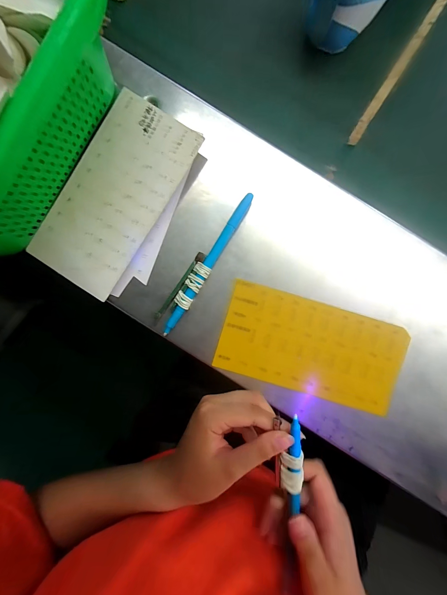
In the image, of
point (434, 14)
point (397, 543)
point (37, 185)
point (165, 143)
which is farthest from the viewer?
point (397, 543)

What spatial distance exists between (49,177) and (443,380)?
44.4 cm

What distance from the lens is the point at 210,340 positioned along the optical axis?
282mm

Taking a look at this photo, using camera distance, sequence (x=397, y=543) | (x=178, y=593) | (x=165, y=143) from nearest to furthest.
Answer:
1. (x=178, y=593)
2. (x=165, y=143)
3. (x=397, y=543)

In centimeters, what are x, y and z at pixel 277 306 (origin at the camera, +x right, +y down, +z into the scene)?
(5.8, 1.0, 27.8)

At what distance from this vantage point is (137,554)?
0.199 metres

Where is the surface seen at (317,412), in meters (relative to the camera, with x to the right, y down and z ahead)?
(0.101, 0.125, 0.280)

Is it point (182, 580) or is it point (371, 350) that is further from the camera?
point (371, 350)

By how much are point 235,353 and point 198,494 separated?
12.5 cm

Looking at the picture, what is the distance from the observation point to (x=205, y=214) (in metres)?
0.276

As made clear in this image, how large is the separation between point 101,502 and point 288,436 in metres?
0.196

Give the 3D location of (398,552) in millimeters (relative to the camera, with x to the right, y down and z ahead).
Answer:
(346, 505, 513)

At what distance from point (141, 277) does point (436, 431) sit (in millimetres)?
360

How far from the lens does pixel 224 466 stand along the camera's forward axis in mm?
207

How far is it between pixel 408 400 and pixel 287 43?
42.9 centimetres

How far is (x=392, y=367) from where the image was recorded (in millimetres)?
275

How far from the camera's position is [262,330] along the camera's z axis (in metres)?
0.279

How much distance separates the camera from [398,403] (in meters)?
0.277

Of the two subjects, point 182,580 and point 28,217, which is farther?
point 28,217

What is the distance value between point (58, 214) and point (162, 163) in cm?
12.0

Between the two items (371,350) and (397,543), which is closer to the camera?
(371,350)

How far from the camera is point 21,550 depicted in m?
0.217

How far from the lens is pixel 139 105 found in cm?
25.9
